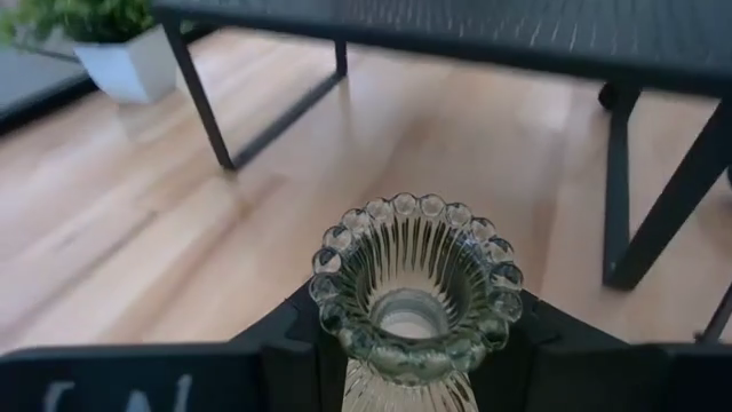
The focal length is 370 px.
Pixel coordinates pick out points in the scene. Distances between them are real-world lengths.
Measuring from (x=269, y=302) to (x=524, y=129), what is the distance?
279 millimetres

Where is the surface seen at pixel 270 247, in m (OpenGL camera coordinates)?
(-0.069, -0.027, -0.261)

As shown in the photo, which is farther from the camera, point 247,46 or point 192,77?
point 247,46

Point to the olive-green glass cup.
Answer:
(416, 294)

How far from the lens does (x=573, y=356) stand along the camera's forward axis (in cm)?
5.2

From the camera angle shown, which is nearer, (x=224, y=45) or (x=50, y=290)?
(x=50, y=290)

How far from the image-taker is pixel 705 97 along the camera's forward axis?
0.454 ft

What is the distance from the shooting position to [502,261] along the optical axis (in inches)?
3.02

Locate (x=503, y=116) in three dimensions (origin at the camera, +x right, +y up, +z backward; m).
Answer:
(0.136, 0.094, -0.372)

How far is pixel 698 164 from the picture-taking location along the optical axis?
0.156 m

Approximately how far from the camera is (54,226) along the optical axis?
283 mm

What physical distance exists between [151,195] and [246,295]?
143 mm

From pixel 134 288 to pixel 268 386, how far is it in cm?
24.9

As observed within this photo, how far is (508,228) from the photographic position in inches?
10.42

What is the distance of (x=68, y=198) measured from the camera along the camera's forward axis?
306 mm

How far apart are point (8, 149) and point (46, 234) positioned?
6.18 inches

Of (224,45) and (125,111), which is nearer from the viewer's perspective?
(125,111)

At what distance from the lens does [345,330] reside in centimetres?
7.0
